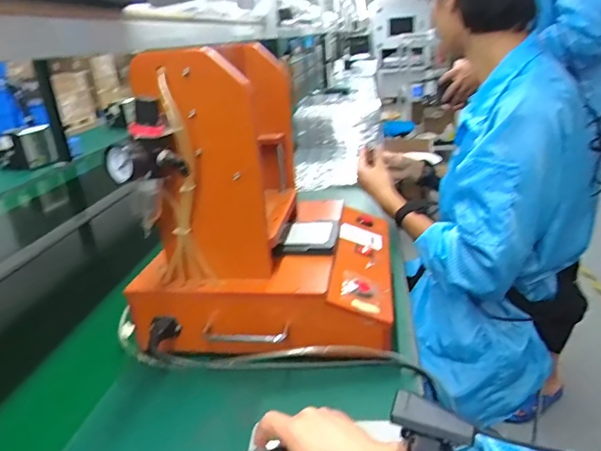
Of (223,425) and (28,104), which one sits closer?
(223,425)

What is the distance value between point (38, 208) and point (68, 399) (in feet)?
4.668

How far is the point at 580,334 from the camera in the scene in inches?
60.51

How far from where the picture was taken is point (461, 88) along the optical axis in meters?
1.184

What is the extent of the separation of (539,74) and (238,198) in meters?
0.562

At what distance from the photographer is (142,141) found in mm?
493

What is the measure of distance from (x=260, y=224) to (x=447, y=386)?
0.561 meters

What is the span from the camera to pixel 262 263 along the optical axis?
0.588 meters

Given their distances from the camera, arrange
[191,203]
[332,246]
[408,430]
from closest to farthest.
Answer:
[408,430] < [191,203] < [332,246]

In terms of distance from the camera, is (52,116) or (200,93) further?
(52,116)

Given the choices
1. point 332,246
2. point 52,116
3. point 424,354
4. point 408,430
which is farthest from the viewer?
point 52,116

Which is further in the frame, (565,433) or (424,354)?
(565,433)

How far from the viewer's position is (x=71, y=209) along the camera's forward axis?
184.8cm

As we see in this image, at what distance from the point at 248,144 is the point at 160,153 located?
99 mm

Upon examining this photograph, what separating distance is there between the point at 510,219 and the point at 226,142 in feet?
1.545

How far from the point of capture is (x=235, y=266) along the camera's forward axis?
59.2cm

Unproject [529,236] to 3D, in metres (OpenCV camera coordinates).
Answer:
(0.378, 0.018, 0.761)

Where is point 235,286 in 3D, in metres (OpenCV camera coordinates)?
(-0.085, 0.080, 0.600)

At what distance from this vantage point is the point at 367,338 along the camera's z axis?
0.579 meters

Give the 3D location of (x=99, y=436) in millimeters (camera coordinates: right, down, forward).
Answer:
(-209, 220, 480)

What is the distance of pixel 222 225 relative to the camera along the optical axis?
57.4cm

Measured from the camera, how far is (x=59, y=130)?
5.749 ft

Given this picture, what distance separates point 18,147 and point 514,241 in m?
1.725
